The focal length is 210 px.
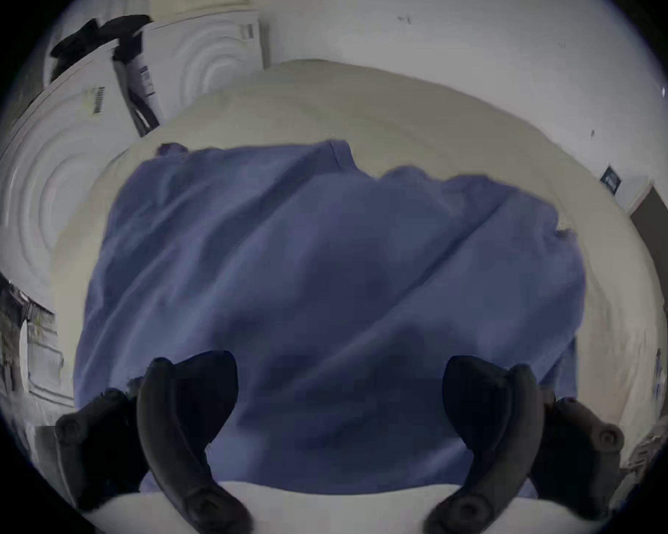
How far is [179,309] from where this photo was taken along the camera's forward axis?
0.139 meters

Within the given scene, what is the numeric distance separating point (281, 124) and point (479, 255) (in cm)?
27.2

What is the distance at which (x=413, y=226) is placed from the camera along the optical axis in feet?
0.534

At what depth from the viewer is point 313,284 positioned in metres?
0.146

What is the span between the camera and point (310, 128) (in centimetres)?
21.6

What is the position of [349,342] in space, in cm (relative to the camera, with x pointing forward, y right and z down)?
(12.6, 0.9, 4.7)

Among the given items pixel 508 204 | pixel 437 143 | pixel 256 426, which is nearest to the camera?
pixel 256 426

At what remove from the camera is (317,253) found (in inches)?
5.80

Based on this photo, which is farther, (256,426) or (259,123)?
(259,123)

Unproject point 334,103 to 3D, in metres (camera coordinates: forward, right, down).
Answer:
(0.266, -0.003, -0.260)

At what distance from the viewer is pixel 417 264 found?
15.5cm

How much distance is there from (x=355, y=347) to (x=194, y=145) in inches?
12.27

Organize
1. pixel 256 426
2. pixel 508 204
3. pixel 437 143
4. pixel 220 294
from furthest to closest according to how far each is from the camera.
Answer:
1. pixel 437 143
2. pixel 508 204
3. pixel 220 294
4. pixel 256 426

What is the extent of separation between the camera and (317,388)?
117mm

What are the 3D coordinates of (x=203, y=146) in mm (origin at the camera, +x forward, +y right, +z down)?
(211, -173, -156)

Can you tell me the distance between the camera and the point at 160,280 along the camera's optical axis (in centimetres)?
12.7

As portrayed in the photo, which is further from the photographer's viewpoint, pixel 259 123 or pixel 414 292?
pixel 259 123

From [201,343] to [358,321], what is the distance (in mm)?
113

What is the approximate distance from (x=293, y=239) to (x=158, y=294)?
0.443 feet

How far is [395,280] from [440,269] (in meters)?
0.039

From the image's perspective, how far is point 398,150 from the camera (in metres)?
0.191

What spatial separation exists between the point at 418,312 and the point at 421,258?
4.5 centimetres

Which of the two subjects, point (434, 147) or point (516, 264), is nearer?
point (516, 264)
